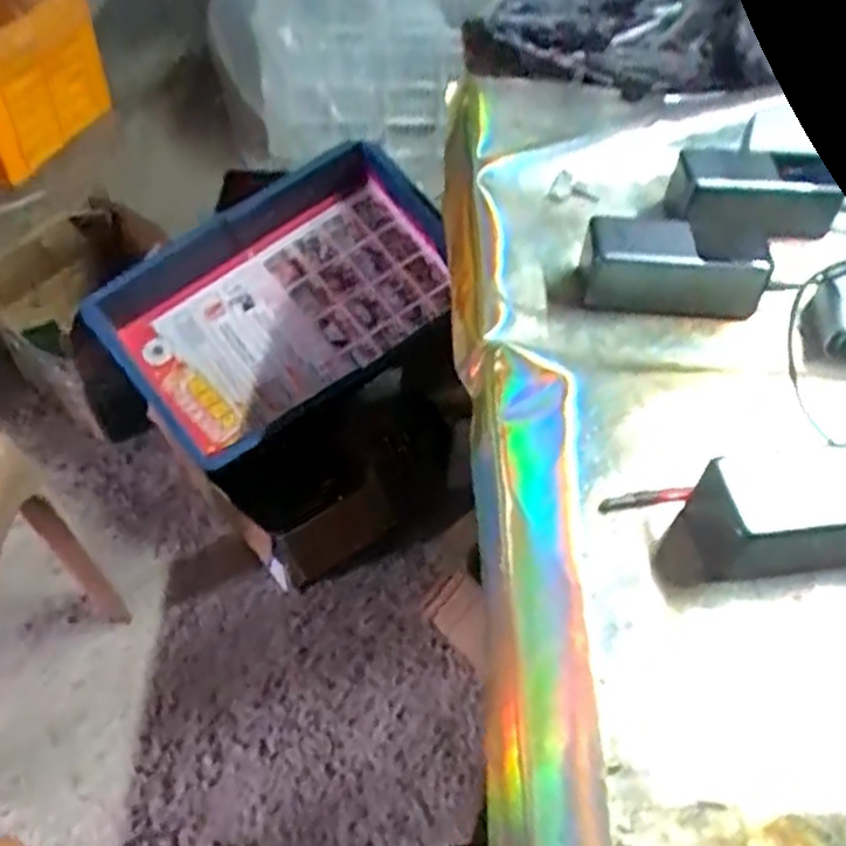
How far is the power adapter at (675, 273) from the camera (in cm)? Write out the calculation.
Edges: (579, 260), (771, 276)
True span ~ 13.7 cm
Span in the image = sqrt((771 - 579)**2 + (276 - 260)**2) = 193 px
Focal length ~ 840 px
Distance from the camera = focal length * true span / span in the image = 840 * 13.7 / 193 = 59.6 cm
